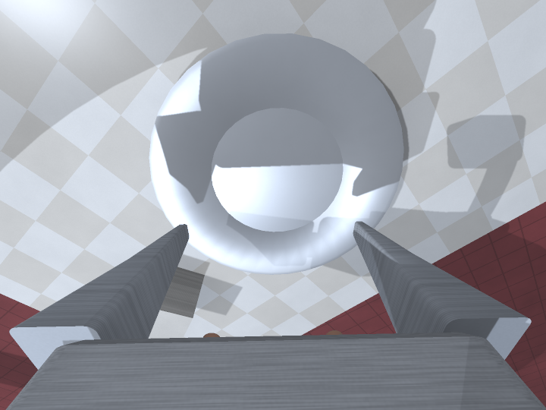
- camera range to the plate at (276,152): 6.3 in
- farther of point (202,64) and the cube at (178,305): The cube at (178,305)
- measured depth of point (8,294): 8.6 in
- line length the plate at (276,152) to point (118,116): 4.0 in
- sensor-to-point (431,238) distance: 8.3 in
